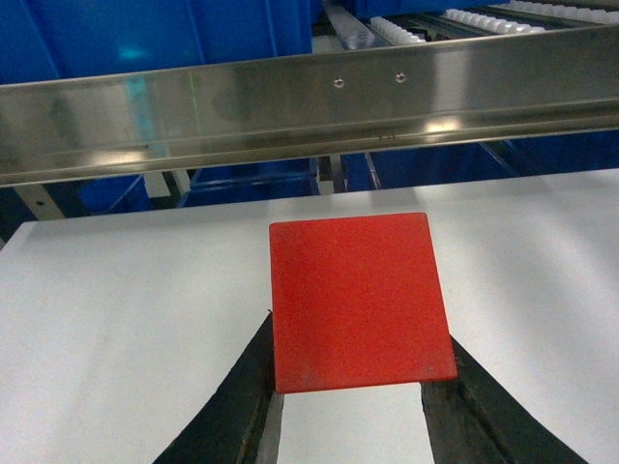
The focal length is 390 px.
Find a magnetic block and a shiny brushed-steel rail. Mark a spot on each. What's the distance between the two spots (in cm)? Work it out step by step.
Magnetic block: pixel (360, 303), depth ≈ 7.4 cm
Shiny brushed-steel rail: pixel (291, 107), depth ≈ 37.4 cm
Gap across the image ≈ 14.5 cm
Depth gap = 37.4 - 7.4 = 30.0 cm
Distance = sqrt(gap across the image^2 + depth gap^2) = sqrt(14.5^2 + 30.0^2) = 33.3 cm
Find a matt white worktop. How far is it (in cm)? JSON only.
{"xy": [127, 320], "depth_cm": 38.7}
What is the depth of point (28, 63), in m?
0.353
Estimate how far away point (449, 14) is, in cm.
75.9
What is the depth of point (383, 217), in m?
0.080
